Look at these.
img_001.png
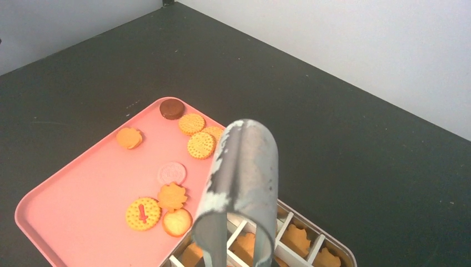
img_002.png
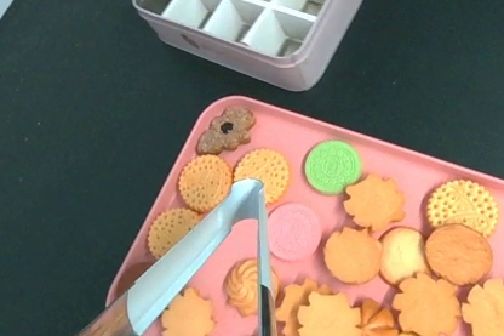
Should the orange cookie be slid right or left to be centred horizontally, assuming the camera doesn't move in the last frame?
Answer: left
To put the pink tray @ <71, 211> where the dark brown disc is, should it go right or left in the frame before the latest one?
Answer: right
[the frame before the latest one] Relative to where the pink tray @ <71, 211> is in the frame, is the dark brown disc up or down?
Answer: up
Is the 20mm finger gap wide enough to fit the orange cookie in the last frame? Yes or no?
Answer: no
